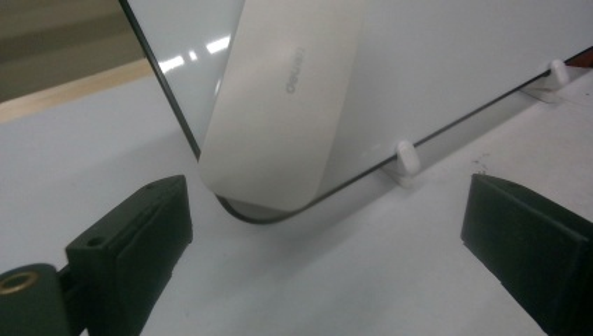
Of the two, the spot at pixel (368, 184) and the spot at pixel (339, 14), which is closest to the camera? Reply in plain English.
It looks like the spot at pixel (339, 14) is nearer.
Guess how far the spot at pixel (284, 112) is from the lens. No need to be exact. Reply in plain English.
14cm or so.
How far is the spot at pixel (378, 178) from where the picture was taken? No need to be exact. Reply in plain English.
It's 22cm away.
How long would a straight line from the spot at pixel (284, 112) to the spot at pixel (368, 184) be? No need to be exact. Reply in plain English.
Straight line: 10cm.
